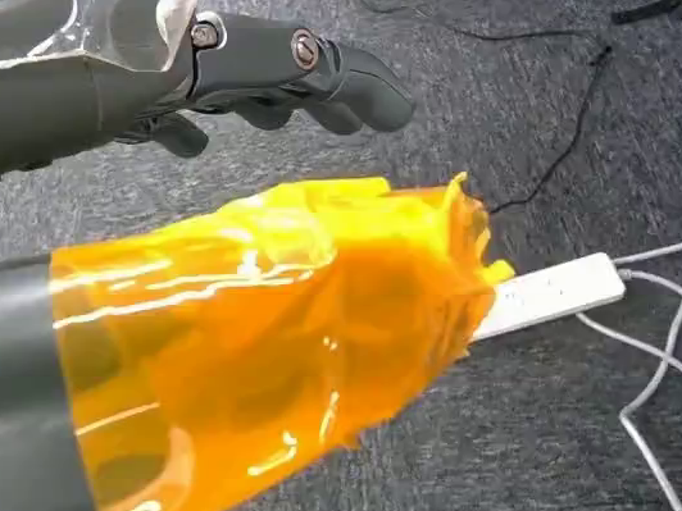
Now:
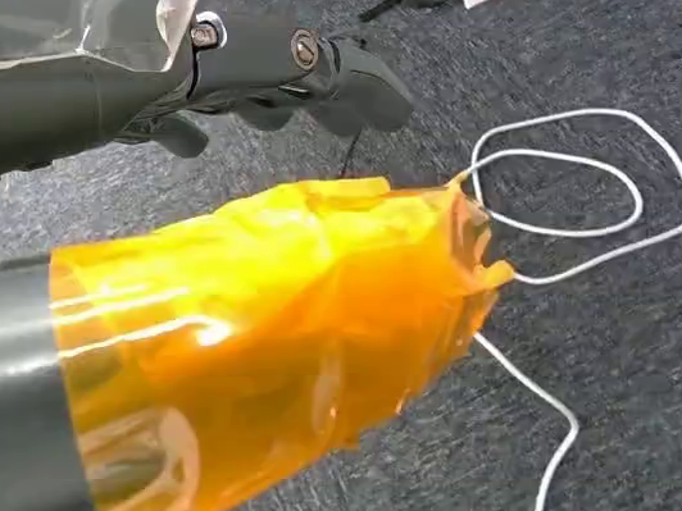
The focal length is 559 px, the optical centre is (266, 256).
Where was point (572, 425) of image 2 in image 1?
out of view
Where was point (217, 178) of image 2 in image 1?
[387, 150]
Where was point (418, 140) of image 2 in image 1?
[636, 184]
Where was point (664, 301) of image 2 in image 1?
out of view
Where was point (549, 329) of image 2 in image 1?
out of view
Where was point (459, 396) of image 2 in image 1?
[584, 489]
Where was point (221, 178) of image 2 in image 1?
[391, 151]
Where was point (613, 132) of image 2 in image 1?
out of view
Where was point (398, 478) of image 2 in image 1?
out of view
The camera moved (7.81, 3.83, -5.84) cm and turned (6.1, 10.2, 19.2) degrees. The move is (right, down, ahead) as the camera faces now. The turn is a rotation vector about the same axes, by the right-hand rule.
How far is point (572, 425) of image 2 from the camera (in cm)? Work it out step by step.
Match in image 1: out of view, so can't triangulate
Depth ≈ 68.0 cm
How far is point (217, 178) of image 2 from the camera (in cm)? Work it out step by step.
Match in image 1: (387, 150)
Lens distortion: small
Without the rotation = (387, 150) rotated by (-6.1, -10.2, -19.2) degrees = (256, 195)
Disparity in x = 256 - 217 = 39 px
Pixels from centre = 256 - 266 = -10 px
Depth = (focal length * move right - pixels from centre * move ahead) / disparity = (559 * 7.81 - (-10) * (-5.84)) / 39 = (4365.79 - 58.4) / 39 = 4307.39 / 39 = 110.4 cm
